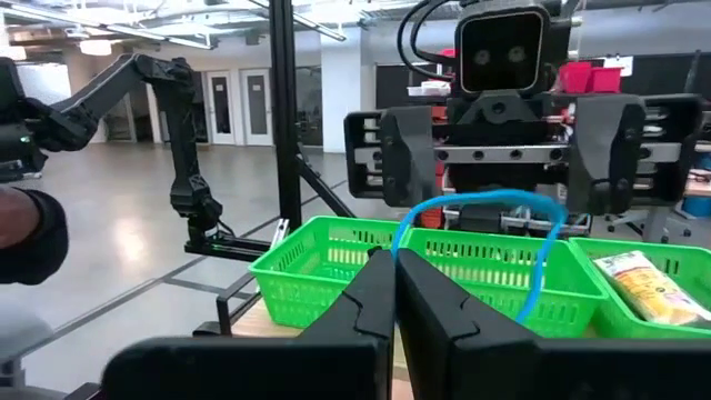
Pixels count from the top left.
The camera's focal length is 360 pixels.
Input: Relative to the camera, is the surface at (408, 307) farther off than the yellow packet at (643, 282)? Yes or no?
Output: no
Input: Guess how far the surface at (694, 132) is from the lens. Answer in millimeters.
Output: About 176 mm.
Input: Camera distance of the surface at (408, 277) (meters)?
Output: The depth is 0.084 m.
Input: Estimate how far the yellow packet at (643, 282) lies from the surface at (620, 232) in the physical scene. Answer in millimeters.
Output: It's about 3339 mm.
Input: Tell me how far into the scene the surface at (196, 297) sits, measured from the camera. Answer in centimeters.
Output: Maybe 220.8 cm.
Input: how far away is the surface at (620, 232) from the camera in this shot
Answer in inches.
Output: Estimated at 116.1 in.
